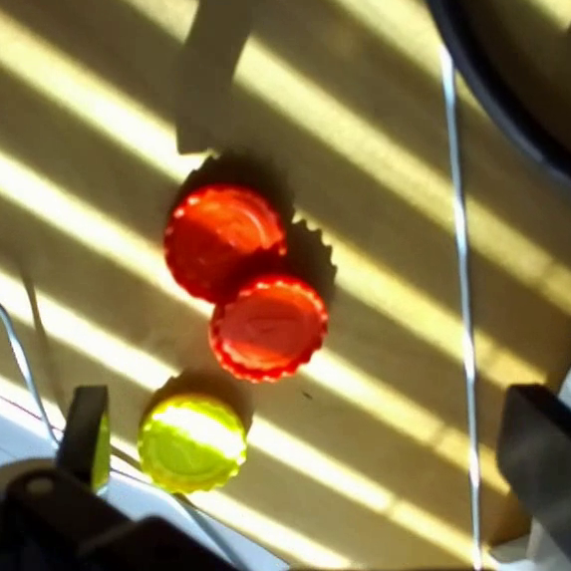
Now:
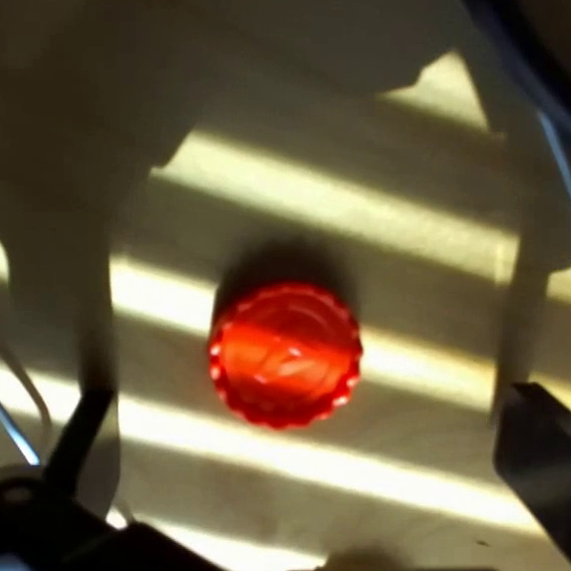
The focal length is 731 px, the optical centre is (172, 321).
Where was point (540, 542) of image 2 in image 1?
[352, 410]
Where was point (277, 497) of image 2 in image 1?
[152, 308]
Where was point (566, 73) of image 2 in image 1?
[467, 14]
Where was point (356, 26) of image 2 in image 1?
out of view
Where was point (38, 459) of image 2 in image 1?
out of view
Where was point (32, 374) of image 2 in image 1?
out of view
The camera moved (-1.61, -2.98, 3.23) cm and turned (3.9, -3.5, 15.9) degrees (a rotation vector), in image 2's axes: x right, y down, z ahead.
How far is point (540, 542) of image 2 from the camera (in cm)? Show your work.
Match in image 1: (352, 410)
Lens distortion: small
Corrected for the turn = (352, 410) rotated by (-3.9, 3.5, -15.9) degrees = (426, 402)
Disparity in y = 402 − 542 = -140 px
Pixels from centre = 402 − 321 = 81 px
Depth = (focal length × move down − pixels from centre × move ahead) ÷ disparity = (731 × (-2.98) − 81 × 3.23) ÷ (-140) = (-2178.38 − 261.63) ÷ (-140) = -2440.01 ÷ (-140) = 17.4 cm
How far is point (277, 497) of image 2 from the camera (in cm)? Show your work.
Match in image 1: (152, 308)
Lens distortion: small
Corrected for the turn = (152, 308) rotated by (-3.9, 3.5, -15.9) degrees = (200, 357)
Disparity in y = 357 − 497 = -140 px
Pixels from centre = 357 − 321 = 36 px
Depth = (focal length × move down − pixels from centre × move ahead) ÷ disparity = (731 × (-2.98) − 36 × 3.23) ÷ (-140) = (-2178.38 − 116.28) ÷ (-140) = -2294.66 ÷ (-140) = 16.4 cm
